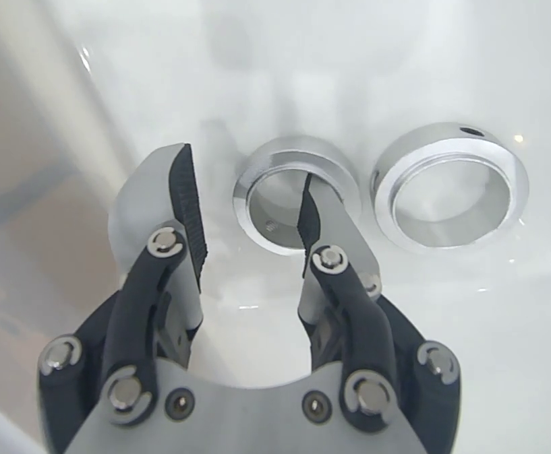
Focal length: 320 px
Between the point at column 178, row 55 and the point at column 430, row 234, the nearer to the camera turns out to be the point at column 178, row 55.
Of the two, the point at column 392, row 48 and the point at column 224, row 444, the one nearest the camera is the point at column 224, row 444.
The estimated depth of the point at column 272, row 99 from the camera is 11.1 centimetres.
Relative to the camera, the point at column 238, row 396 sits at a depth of 6.5 centimetres.
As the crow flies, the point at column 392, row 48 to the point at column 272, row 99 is 4.2 centimetres.
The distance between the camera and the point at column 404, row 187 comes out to 12.2 centimetres.
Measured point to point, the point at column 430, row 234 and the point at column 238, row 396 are 9.7 centimetres apart.
